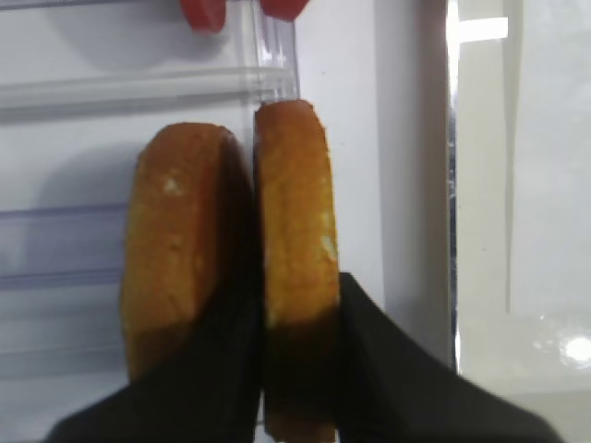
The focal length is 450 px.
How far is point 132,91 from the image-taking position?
0.608 feet

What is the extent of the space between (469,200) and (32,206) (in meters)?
0.185

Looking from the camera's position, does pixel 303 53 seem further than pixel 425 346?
No

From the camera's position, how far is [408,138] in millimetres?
191

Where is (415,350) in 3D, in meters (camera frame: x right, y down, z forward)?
(0.021, 0.026, 0.080)

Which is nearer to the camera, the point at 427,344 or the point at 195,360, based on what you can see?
the point at 195,360

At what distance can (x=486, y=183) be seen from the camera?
0.630 feet

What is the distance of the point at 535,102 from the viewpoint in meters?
0.186

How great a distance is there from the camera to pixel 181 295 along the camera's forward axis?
9.4 centimetres

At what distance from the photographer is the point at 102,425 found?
5.4 centimetres

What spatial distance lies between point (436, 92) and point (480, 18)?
1.25 inches

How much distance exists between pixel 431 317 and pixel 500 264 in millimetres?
38

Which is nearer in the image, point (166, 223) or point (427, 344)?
point (166, 223)

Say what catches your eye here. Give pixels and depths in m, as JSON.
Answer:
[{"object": "tray", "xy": [526, 139], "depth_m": 0.189}]

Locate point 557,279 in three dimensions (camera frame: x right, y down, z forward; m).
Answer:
(0.115, 0.035, 0.201)

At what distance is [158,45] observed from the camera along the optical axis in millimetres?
182

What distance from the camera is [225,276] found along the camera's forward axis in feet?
0.367

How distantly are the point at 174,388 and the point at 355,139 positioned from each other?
14.2cm
